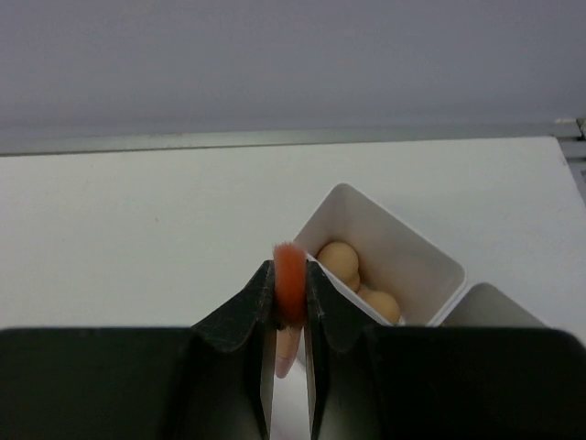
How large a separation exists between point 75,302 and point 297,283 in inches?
12.44

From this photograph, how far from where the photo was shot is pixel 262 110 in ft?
1.385

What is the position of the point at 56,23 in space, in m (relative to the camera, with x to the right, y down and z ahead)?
(-0.209, -0.175, 0.320)

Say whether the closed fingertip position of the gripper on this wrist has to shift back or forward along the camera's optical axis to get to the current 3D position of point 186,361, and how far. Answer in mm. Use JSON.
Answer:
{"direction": "back", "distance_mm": 111}

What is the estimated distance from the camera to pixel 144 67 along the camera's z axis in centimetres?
36.4

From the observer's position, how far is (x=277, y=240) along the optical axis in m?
0.357

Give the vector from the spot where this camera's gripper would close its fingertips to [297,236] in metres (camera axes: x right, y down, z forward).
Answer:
(0.005, -0.010, 0.082)

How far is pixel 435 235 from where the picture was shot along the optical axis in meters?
0.349

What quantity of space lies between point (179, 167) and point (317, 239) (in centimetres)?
21.8

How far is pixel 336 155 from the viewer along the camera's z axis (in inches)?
15.78

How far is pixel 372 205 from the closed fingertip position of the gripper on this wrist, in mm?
94

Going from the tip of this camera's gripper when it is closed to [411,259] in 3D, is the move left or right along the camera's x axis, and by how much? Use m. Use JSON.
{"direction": "right", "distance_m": 0.078}

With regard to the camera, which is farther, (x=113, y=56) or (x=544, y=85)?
(x=544, y=85)

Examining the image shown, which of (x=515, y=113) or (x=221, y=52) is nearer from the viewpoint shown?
(x=221, y=52)

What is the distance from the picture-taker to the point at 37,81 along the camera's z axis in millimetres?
381

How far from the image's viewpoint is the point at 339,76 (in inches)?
14.75

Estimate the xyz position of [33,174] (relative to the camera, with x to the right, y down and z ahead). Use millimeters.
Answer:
(-298, -51, 414)

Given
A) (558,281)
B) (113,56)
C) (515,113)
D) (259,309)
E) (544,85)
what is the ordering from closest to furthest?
(259,309) < (558,281) < (113,56) < (544,85) < (515,113)

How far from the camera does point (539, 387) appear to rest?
0.030m

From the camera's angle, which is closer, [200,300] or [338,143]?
[200,300]

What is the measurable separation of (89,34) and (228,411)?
38.1 centimetres

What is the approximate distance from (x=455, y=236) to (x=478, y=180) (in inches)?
2.90

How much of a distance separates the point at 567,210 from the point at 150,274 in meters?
0.414

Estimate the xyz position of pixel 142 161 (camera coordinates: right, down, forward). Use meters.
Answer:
(-0.170, -0.065, 0.413)

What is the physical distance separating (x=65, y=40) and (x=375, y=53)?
29.5 centimetres

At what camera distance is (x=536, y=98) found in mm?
400

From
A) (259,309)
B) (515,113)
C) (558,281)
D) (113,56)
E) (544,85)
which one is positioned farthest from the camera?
(515,113)
